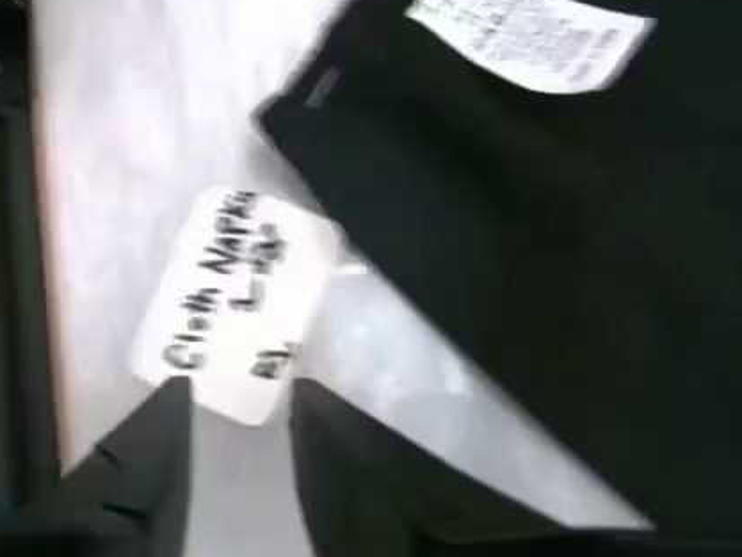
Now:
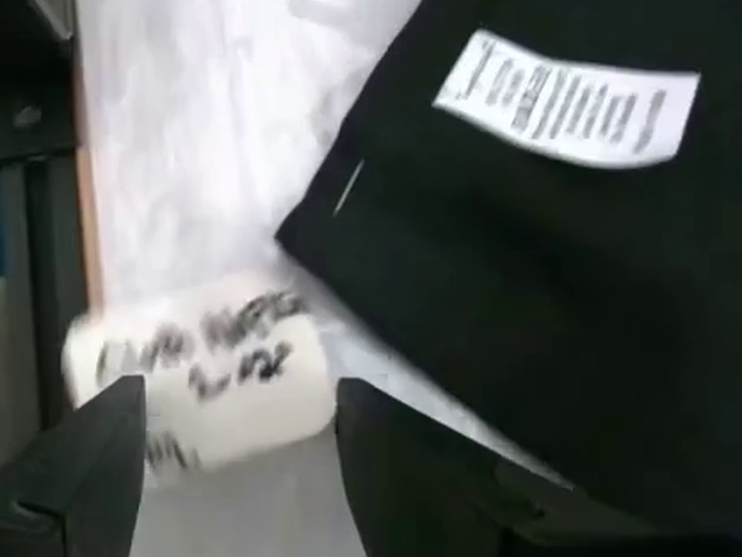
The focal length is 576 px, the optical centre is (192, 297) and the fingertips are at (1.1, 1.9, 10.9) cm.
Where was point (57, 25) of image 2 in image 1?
out of view
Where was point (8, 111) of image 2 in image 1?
out of view
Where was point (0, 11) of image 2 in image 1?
out of view
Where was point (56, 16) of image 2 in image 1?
out of view
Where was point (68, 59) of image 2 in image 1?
[24, 13]
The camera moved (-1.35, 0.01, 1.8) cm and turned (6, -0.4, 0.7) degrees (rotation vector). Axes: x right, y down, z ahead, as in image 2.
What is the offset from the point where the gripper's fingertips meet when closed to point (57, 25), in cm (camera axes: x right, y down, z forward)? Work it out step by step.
Match in image 1: out of view, so can't triangulate
Estimated depth ~ 11.5 cm
Right of the camera = (x - centre x) * depth / focal length = (57 - 192) * 11.5 / 576 = -2.7 cm
Down from the camera = (y - centre y) * depth / focal length = (25 - 297) * 11.5 / 576 = -5.4 cm
Offset = (right, down, depth) - fingertips = (-2.7, -5.4, 11.5) - (1.1, 1.9, 10.9) = (-3.8, -7.3, 0.6) cm
Between the fingers? no
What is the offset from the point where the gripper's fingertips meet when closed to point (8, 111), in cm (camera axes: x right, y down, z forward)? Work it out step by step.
Match in image 1: out of view, so can't triangulate
Estimated depth ~ 13.6 cm
Right of the camera = (x - centre x) * depth / focal length = (8 - 192) * 13.6 / 576 = -4.3 cm
Down from the camera = (y - centre y) * depth / focal length = (111 - 297) * 13.6 / 576 = -4.4 cm
Offset = (right, down, depth) - fingertips = (-4.3, -4.4, 13.6) - (1.1, 1.9, 10.9) = (-5.4, -6.3, 2.7) cm
Between the fingers? no
